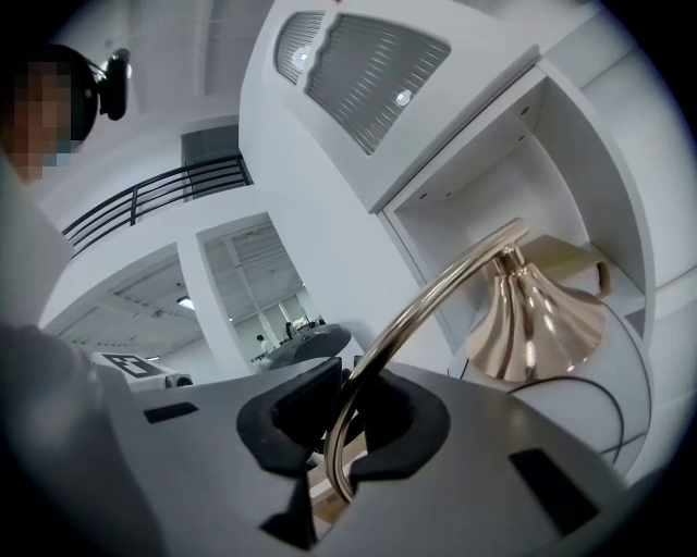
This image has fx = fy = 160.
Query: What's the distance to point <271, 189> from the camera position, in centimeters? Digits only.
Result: 137.7
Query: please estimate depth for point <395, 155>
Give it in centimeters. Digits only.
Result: 17.5
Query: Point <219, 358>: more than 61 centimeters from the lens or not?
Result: yes
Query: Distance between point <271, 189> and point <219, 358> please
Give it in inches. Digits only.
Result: 60.5
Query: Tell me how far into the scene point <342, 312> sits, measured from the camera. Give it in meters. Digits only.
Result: 1.160
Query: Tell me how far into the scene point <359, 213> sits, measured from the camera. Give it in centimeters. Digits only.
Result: 68.0
